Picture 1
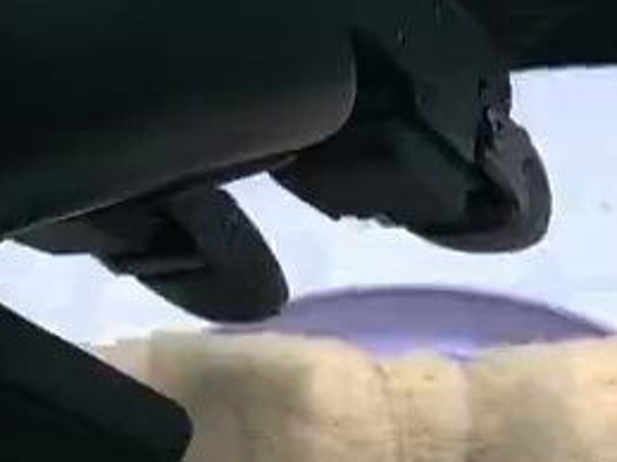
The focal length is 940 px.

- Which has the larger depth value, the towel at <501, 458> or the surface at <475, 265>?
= surface at <475, 265>
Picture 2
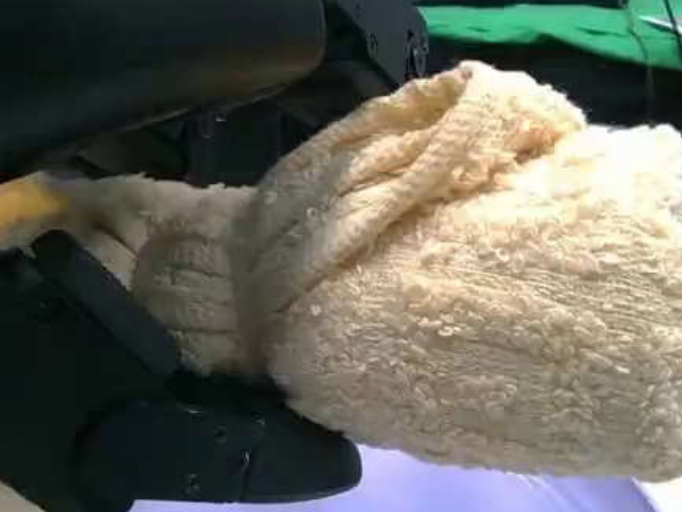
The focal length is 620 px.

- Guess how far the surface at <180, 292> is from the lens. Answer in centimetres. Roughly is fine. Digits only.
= 10
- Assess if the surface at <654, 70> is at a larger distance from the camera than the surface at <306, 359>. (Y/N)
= Y
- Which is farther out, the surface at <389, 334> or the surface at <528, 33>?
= surface at <528, 33>
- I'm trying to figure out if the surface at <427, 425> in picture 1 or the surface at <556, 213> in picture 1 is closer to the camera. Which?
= surface at <427, 425> in picture 1
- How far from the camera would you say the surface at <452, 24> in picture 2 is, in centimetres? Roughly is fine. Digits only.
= 72
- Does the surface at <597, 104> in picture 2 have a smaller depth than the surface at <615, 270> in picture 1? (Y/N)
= N
